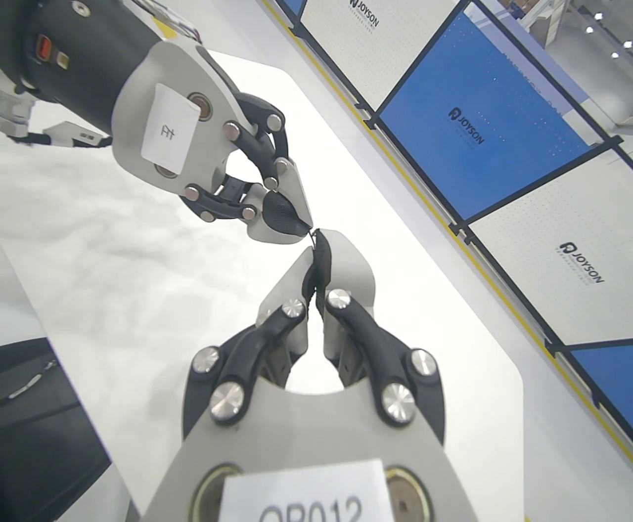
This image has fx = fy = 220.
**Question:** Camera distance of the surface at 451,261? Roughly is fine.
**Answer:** 1.6m

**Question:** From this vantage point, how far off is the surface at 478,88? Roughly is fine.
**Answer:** 1.5m

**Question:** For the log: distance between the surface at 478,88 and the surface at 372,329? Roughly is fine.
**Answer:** 2.1m

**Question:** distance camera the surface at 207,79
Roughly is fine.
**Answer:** 0.1m

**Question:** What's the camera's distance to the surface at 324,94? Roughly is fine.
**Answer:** 2.0m

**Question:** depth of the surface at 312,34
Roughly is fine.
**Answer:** 2.2m

